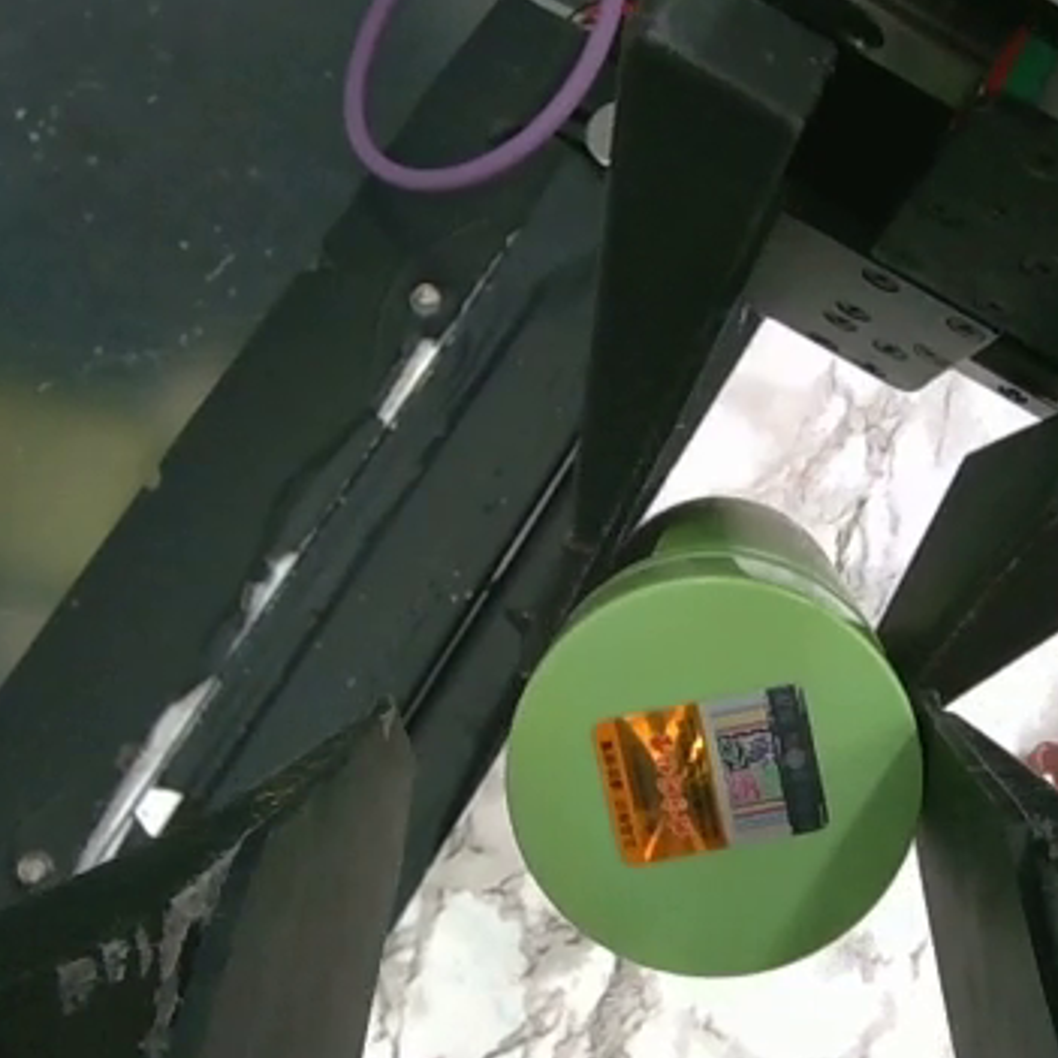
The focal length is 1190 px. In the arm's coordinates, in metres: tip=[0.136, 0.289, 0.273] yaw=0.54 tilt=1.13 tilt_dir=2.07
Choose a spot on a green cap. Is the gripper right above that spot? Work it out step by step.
Green cap: pixel (709, 782)
Where the gripper would land: (653, 747)
Offset right in the picture ~ 0.006 m
Offset up in the picture ~ -0.005 m
Picture right, in the arm's axes = (cos(yaw), sin(yaw)) = (cos(0.54), sin(0.54)) = (0.858, 0.514)
Picture up, in the arm's axes = (-sin(yaw), cos(yaw)) = (-0.514, 0.858)
Move = offset right * picture right + offset up * picture up = 0.006 * (0.858, 0.514) + (-0.005) * (-0.514, 0.858) = (0.008, -0.001) m
Target = tip + move = (0.136, 0.289) + (0.008, -0.001) = (0.144, 0.288) m
Distance to move = sqrt(0.008**2 + (-0.001)**2) = 0.008 m
Lined up (within 0.02 m)? 0.008 < 0.02, so yes
